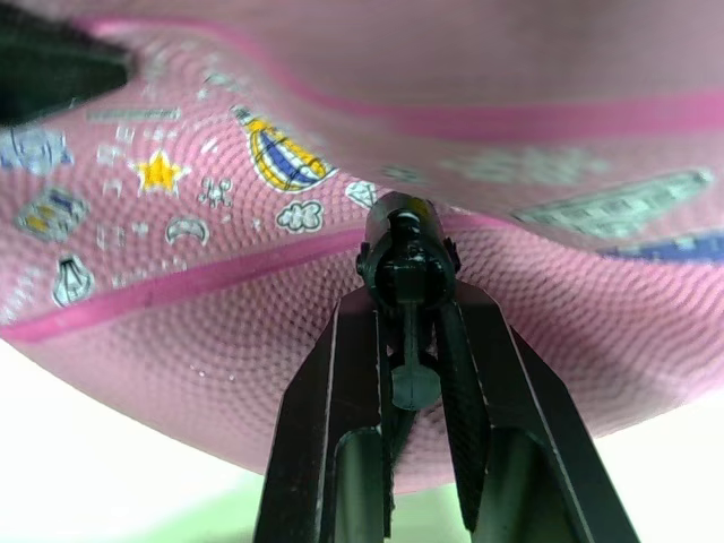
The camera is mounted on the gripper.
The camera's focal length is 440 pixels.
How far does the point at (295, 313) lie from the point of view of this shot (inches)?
About 3.9 inches
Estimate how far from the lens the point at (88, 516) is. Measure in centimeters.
About 14.4 centimeters
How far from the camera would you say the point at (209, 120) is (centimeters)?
About 10.6 centimeters
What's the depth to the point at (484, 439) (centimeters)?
About 6.0 centimeters
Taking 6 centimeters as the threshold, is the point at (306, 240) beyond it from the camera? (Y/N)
Y
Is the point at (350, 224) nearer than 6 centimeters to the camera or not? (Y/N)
N
